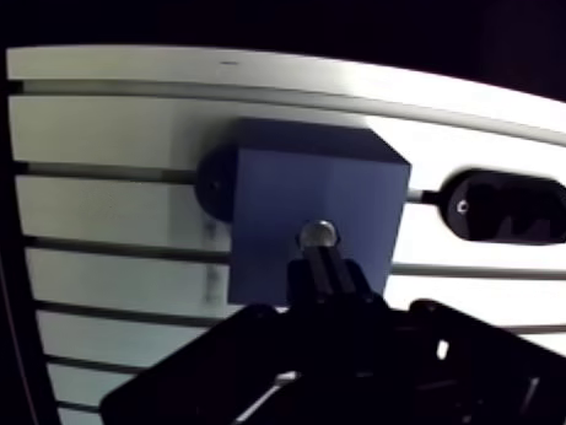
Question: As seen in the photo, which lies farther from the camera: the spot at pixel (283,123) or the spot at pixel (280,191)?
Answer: Probably the spot at pixel (283,123).

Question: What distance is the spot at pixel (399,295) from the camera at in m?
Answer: 0.305 m.

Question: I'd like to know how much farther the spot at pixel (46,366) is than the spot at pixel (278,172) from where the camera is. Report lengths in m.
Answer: About 0.119 m.

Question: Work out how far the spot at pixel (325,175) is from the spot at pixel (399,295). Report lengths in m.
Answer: I get 0.143 m.

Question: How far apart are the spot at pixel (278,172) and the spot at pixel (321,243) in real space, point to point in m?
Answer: Looks like 0.035 m.

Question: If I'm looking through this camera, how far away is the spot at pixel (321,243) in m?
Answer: Approximately 0.197 m.

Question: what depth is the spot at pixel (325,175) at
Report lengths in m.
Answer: I'd estimate 0.196 m.

